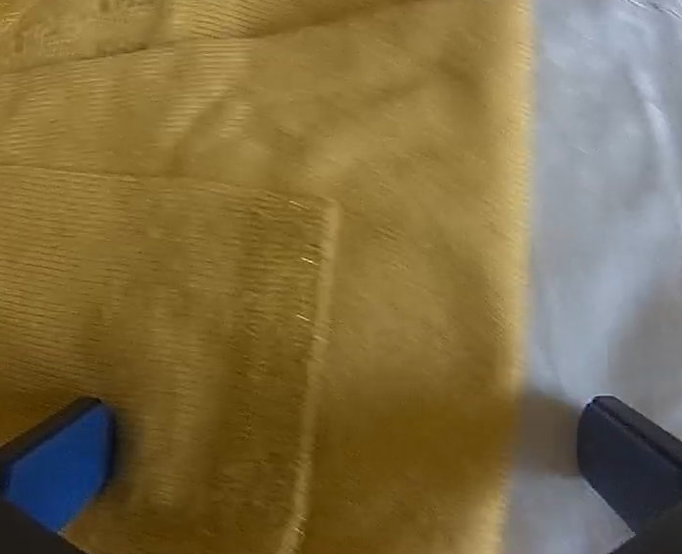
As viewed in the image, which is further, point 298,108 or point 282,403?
point 298,108

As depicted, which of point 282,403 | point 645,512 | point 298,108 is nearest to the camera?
point 645,512

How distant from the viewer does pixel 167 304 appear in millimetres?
133

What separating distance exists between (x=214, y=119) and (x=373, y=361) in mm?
61

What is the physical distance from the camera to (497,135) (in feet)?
0.473

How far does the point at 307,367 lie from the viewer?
0.419 feet

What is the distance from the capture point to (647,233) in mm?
139

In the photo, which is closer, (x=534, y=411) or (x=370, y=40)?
(x=534, y=411)

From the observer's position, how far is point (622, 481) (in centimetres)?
10.3

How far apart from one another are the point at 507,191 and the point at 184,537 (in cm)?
8.9

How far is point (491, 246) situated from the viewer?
13.6 cm

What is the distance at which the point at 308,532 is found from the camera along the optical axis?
0.117 metres

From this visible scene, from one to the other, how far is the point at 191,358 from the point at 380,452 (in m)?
0.038

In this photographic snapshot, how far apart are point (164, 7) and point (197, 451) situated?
0.102 meters

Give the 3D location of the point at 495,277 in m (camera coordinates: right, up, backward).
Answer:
(0.029, 0.000, -0.134)

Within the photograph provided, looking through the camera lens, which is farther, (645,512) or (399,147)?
(399,147)

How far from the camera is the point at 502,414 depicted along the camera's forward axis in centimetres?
12.5

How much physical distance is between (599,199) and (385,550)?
0.082 metres

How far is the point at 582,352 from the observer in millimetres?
132

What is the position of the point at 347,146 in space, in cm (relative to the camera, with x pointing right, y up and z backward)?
(0.1, 2.6, -14.3)

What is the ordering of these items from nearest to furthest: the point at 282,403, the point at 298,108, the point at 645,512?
the point at 645,512 < the point at 282,403 < the point at 298,108

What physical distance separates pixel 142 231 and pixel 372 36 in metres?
0.065

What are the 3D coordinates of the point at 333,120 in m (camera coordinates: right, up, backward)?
(-0.002, 0.032, -0.146)
